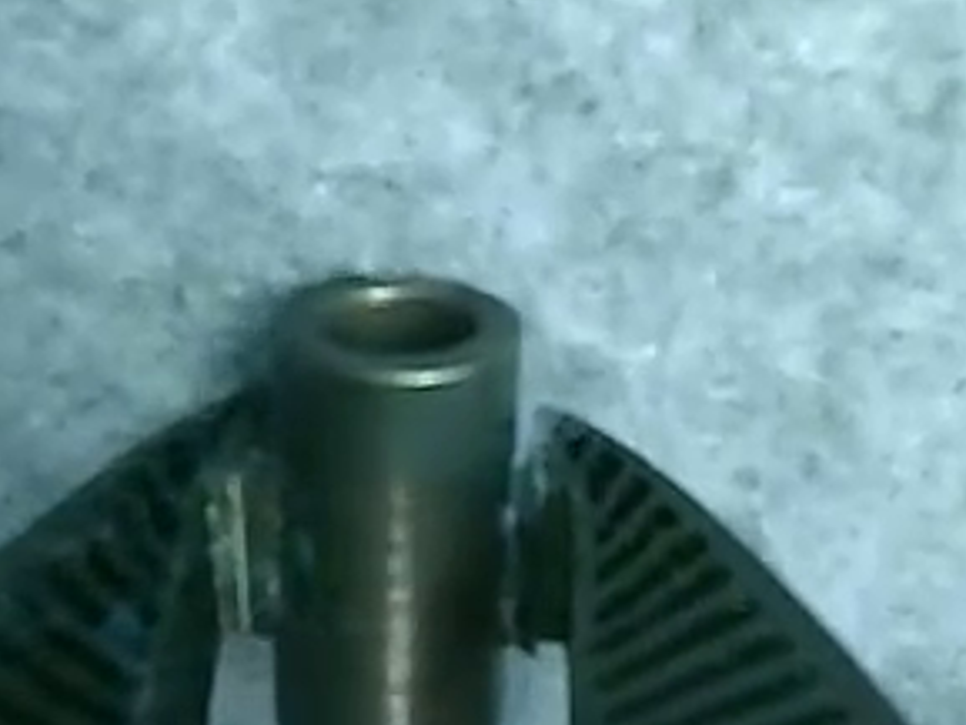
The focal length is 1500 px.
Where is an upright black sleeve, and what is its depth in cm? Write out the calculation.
Location: (389, 509)
Edges: (279, 532), (509, 532)
Apparent size = 509 - 279 = 230 px
Actual size ~ 1.7 cm
Distance from the camera = focal length * actual size / apparent size = 1500 * 1.7 / 230 = 11.1 cm
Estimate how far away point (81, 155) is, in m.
0.114
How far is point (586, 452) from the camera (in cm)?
11.5
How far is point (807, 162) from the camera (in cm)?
11.5
